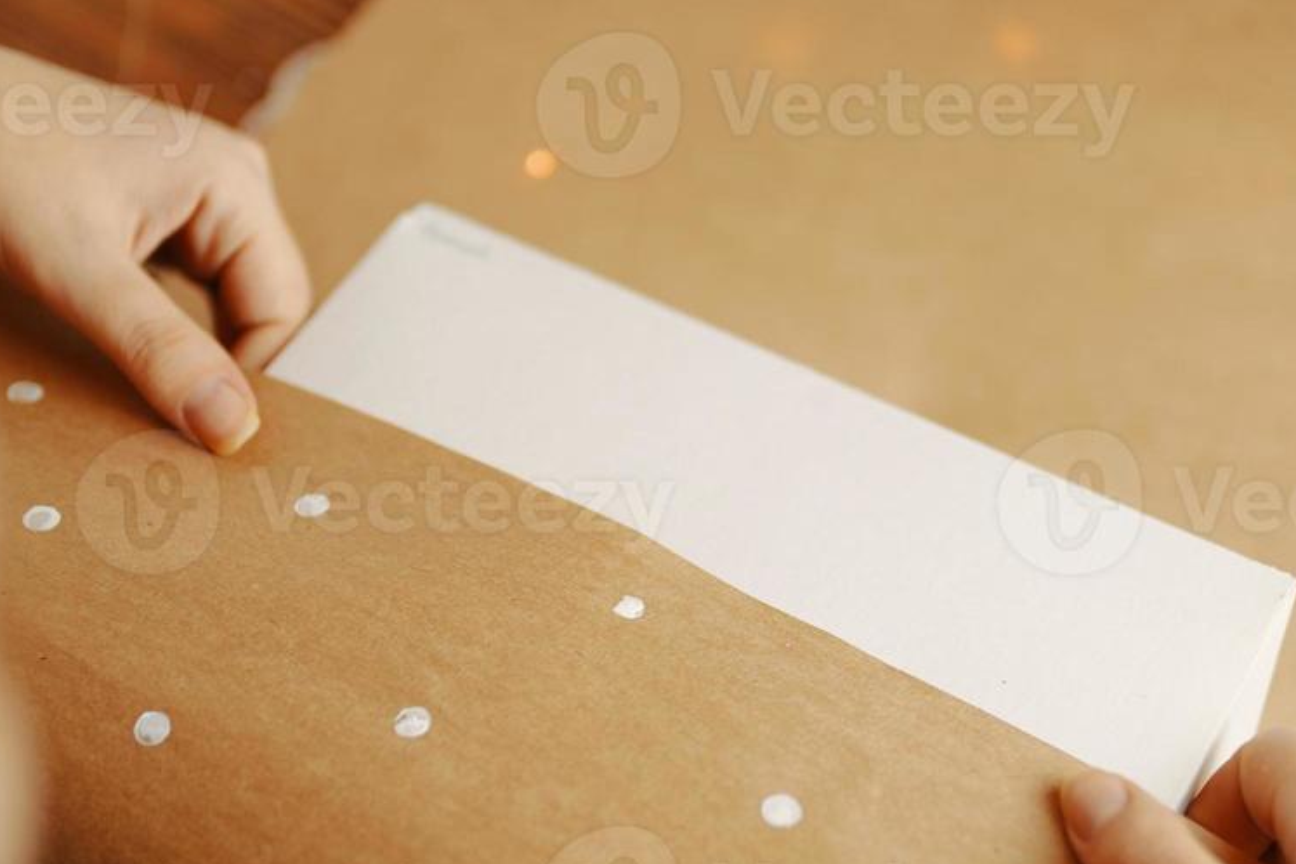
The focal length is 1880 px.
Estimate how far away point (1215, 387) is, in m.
0.496
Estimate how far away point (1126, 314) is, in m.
0.510
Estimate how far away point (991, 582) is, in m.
0.397
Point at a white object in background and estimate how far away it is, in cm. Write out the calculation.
Position in the image: (814, 495)
Endpoints: (339, 288), (1258, 701)
Size in pixels = sqrt((1258 - 339)^2 + (701 - 288)^2) = 1008 px
Real size ≈ 22.0 cm
Depth = focal length * real size / size in pixels = 1880 * 22.0 / 1008 = 41.0 cm
